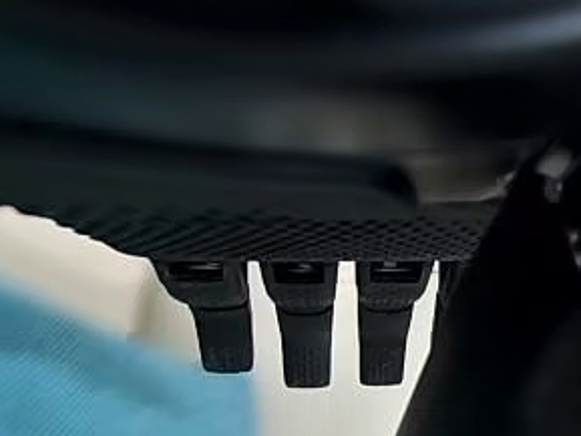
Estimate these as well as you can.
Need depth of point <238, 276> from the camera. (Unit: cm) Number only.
12.7
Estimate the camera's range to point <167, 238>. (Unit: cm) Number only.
8.5
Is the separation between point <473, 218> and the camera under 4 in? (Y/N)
Y
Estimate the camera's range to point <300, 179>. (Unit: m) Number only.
0.066
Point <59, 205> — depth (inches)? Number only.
3.0
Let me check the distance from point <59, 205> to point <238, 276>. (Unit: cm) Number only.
5.5
